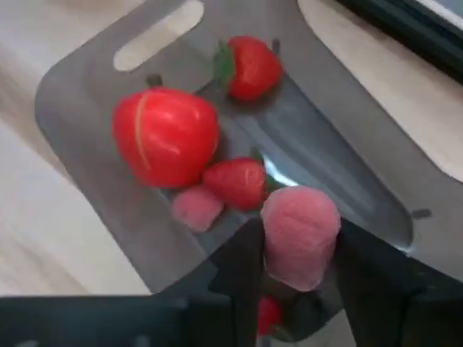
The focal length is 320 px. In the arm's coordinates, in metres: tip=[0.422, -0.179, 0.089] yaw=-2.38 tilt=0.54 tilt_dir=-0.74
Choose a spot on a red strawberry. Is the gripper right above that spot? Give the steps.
Red strawberry: at (234, 177)
Where the gripper would land: (297, 227)
Error right in the picture ≈ -0.032 m
Error up in the picture ≈ 0.029 m
Picture right, in the arm's axes = (cos(yaw), sin(yaw)) = (cos(-2.38), sin(-2.38)) = (-0.724, -0.690)
Picture up, in the arm's axes = (-sin(yaw), cos(yaw)) = (0.690, -0.724)
Move = error right · picture right + error up · picture up = -0.032 · (-0.724, -0.690) + 0.029 · (0.690, -0.724) = (0.043, 0.001) m
Target = tip + move = (0.422, -0.179) + (0.043, 0.001) = (0.465, -0.178) m
Length of the move = √(0.043² + 0.001²) = 0.043 m
Lined up (within 0.02 m)? 0.043 ≥ 0.02, so no
